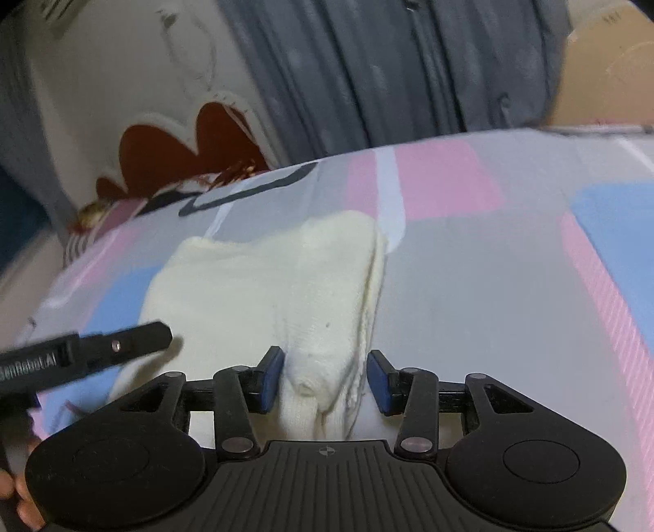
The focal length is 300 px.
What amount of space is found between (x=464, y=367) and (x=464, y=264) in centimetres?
7.4

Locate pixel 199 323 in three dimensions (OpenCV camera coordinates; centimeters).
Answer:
(-8.3, 2.7, 18.6)

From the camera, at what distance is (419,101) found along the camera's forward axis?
99.1 centimetres

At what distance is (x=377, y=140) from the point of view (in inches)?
43.81

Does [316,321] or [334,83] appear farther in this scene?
[334,83]

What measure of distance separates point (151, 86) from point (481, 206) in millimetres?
1645

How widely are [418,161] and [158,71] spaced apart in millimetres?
1506

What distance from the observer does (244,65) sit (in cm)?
102.9

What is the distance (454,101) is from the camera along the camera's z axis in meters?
0.92

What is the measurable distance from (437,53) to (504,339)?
1.15m

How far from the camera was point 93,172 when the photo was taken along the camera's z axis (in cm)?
149.0

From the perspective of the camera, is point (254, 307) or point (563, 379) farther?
point (254, 307)

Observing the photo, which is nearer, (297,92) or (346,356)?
(346,356)

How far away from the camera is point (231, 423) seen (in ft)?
0.21

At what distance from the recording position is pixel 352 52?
88.1 centimetres

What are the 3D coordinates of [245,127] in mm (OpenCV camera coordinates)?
(-358, -689, 1196)

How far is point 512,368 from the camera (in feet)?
0.41

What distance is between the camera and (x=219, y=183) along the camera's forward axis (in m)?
1.19

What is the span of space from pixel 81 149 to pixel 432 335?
2292mm

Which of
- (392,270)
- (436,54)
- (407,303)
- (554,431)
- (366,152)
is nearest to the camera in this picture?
(554,431)

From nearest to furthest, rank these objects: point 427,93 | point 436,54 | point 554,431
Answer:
point 554,431
point 436,54
point 427,93

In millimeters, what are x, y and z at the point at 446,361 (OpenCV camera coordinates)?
(61, 40, 142)

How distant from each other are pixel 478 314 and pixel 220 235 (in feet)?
0.98
